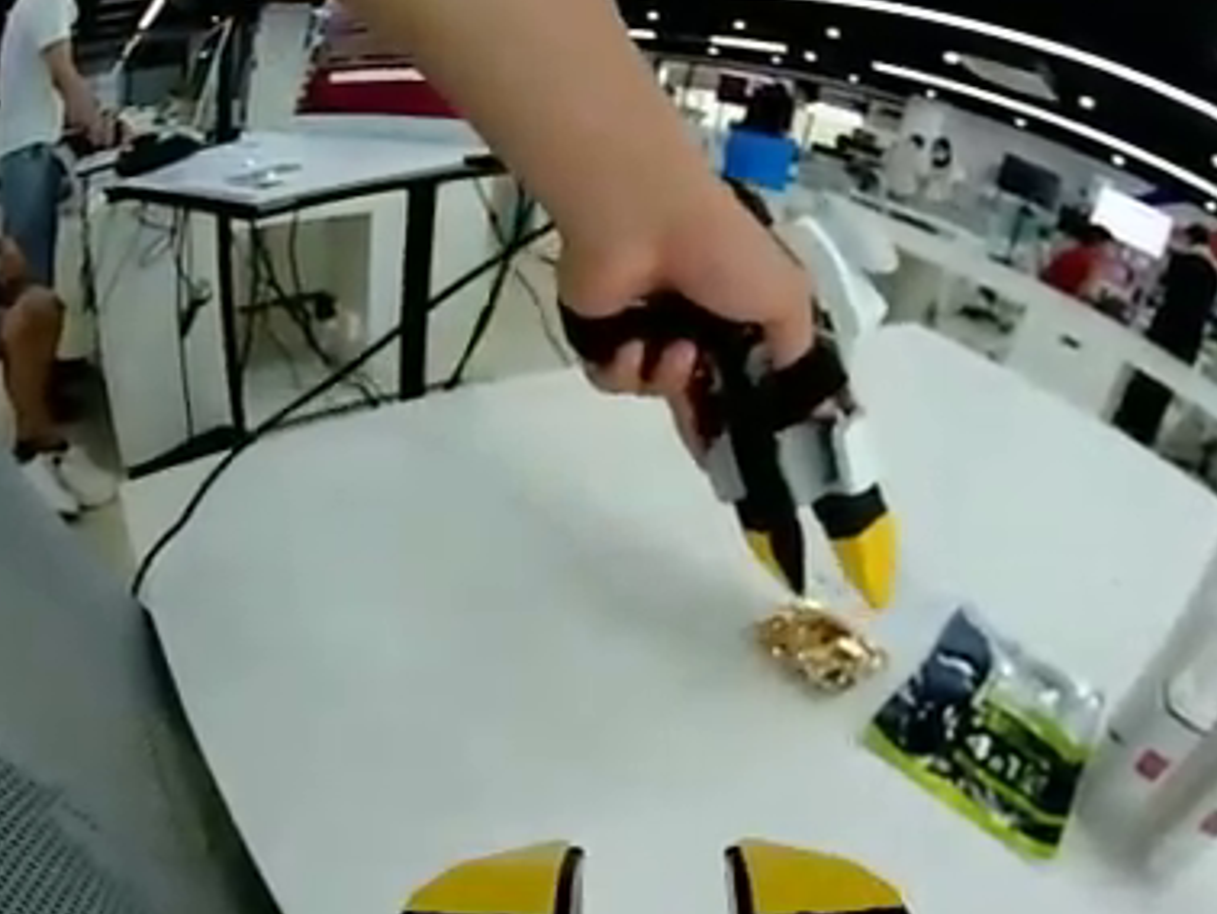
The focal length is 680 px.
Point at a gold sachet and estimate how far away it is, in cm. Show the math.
Pixel: (819, 645)
Opposite edges: (774, 612), (859, 681)
Apparent size = sqrt((859 - 774)**2 + (681 - 612)**2) = 109 px
True size ~ 5.9 cm
Depth = focal length * true size / apparent size = 680 * 5.9 / 109 = 36.8 cm
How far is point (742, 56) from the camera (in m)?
4.733
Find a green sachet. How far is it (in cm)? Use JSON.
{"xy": [993, 725], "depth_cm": 32.9}
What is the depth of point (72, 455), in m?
1.486
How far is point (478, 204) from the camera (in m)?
1.833
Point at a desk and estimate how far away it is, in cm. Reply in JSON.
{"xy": [275, 172], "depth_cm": 39.0}
